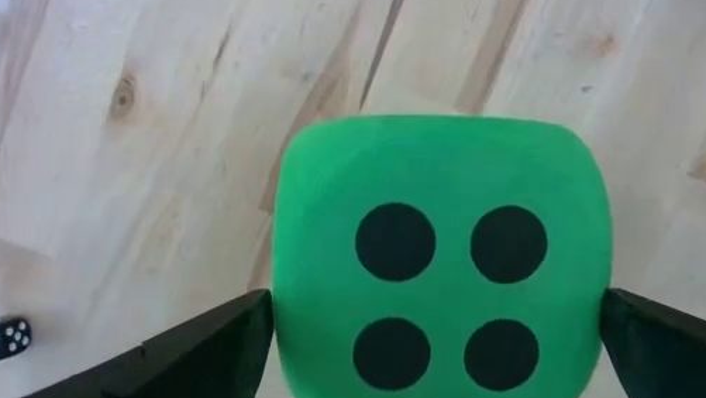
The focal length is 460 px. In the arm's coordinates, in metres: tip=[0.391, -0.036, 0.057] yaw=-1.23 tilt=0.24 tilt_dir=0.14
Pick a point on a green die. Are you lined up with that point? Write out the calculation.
Green die: pixel (444, 233)
Going straight down, the gripper lands at: (439, 305)
Error right in the image ≈ -0.001 m
Error up in the image ≈ 0.019 m
Image right, in the arm's axes = (cos(yaw), sin(yaw)) = (cos(-1.23), sin(-1.23)) = (0.334, -0.942)
Image up, in the arm's axes = (-sin(yaw), cos(yaw)) = (0.942, 0.334)
Move = error right · image right + error up · image up = -0.001 · (0.334, -0.942) + 0.019 · (0.942, 0.334) = (0.018, 0.007) m
Target = tip + move = (0.391, -0.036) + (0.018, 0.007) = (0.409, -0.029) m
Length of the move = √(0.018² + 0.007²) = 0.019 m
Lined up (within 0.02 m)? 0.019 < 0.02, so yes
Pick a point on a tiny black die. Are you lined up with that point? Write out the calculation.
Tiny black die: pixel (0, 336)
Going straight down, the gripper lands at: (439, 305)
Error right in the image ≈ -0.155 m
Error up in the image ≈ -0.027 m
Image right, in the arm's axes = (cos(yaw), sin(yaw)) = (cos(-1.23), sin(-1.23)) = (0.334, -0.942)
Image up, in the arm's axes = (-sin(yaw), cos(yaw)) = (0.942, 0.334)
Move = error right · image right + error up · image up = -0.155 · (0.334, -0.942) + (-0.027) · (0.942, 0.334) = (-0.077, 0.137) m
Target = tip + move = (0.391, -0.036) + (-0.077, 0.137) = (0.314, 0.101) m
Length of the move = √((-0.077)² + 0.137²) = 0.157 m
Lined up (within 0.02 m)? 0.157 ≥ 0.02, so no
